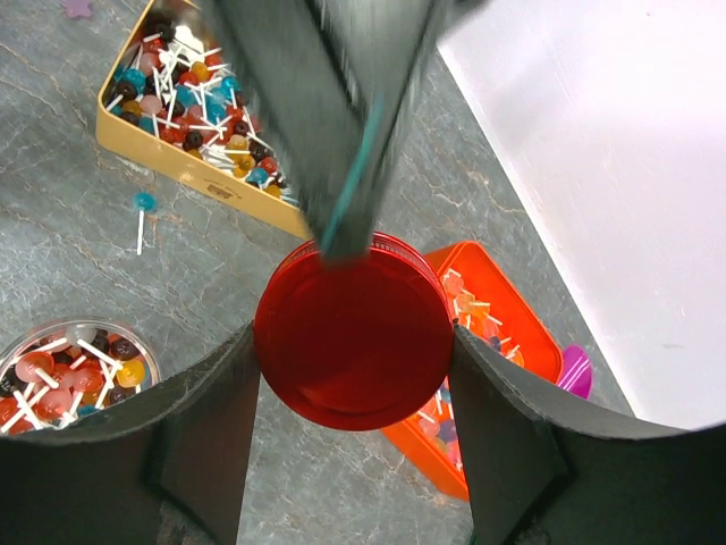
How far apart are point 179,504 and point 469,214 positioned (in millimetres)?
481

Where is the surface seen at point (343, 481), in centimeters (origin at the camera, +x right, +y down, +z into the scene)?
(-1.5, 17.6, 37.3)

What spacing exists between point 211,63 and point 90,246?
178 mm

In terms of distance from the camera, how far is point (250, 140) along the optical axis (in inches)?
14.67

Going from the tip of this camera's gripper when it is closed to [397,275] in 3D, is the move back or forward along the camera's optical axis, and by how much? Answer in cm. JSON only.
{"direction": "back", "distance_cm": 2.1}

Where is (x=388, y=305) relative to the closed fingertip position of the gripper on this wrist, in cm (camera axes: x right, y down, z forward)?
(1.0, -1.1, -1.9)

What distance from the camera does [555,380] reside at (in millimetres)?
462

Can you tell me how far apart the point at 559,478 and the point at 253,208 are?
0.324 m

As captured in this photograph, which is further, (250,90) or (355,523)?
(355,523)

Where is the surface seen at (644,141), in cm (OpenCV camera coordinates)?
(30.0, -14.0, 46.5)

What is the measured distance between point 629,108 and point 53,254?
53.6 cm

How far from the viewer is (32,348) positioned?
0.218 meters

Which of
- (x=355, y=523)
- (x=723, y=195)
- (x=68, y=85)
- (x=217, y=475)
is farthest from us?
(x=723, y=195)

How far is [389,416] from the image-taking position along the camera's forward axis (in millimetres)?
138

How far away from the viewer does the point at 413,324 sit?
13.1 centimetres

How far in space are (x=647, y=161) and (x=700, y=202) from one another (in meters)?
0.067

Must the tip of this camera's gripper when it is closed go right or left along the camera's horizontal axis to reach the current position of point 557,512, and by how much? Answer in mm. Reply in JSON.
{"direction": "right", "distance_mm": 32}

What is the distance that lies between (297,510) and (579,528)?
330mm

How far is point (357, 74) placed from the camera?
0.354 ft

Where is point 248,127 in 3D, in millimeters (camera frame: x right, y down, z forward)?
(-94, -122, 371)

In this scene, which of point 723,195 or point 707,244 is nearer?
point 723,195

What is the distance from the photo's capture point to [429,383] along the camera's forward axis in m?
0.135

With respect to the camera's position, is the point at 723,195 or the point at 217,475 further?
the point at 723,195

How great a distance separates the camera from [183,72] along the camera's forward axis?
34.7 centimetres

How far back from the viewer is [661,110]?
441 mm

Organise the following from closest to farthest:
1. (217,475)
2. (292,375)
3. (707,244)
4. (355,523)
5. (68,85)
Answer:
1. (217,475)
2. (292,375)
3. (68,85)
4. (355,523)
5. (707,244)

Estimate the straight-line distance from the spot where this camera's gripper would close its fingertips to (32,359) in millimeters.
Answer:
172
